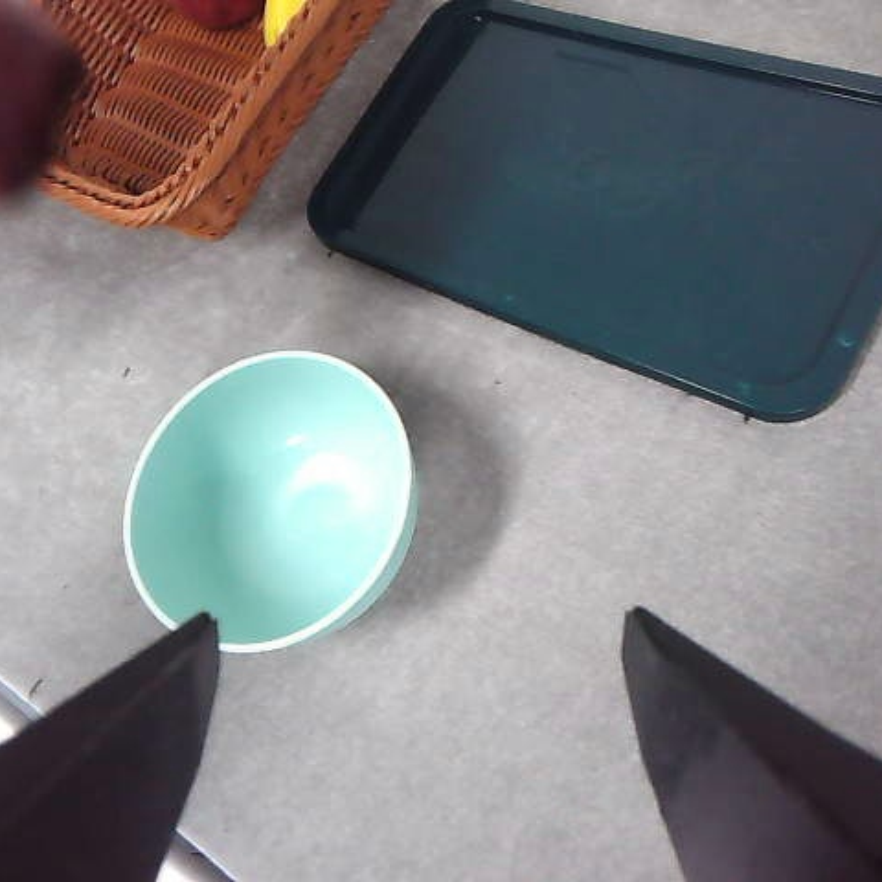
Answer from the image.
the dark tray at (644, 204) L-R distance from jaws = right: 4.0 inches
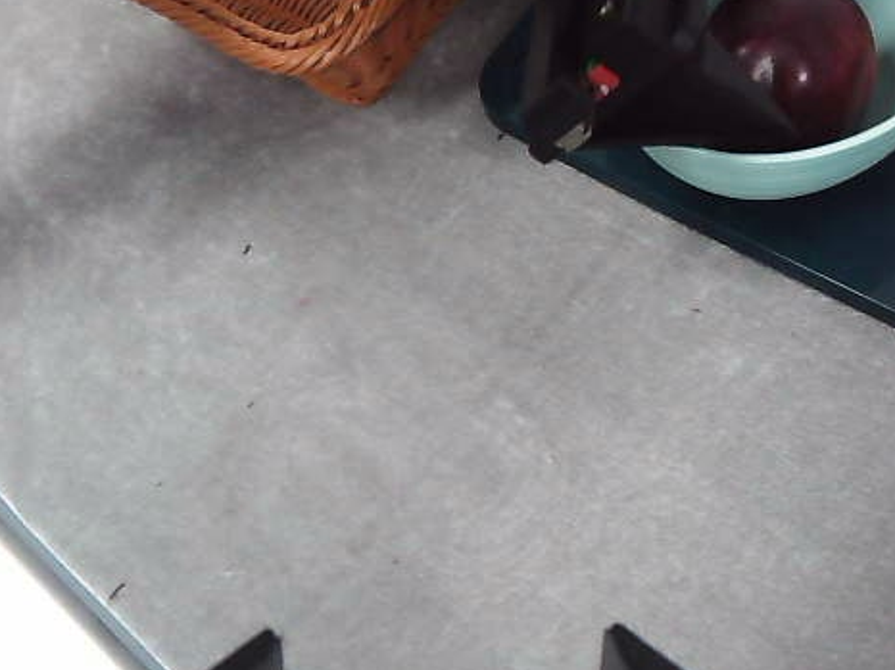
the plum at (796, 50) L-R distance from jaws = right: 4.4 inches
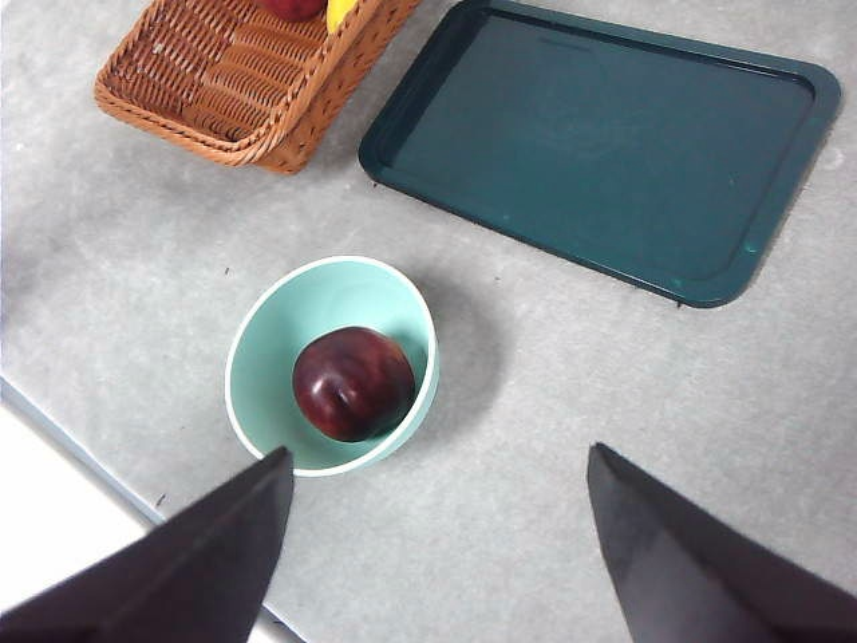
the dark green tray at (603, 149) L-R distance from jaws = right: 4.0 inches
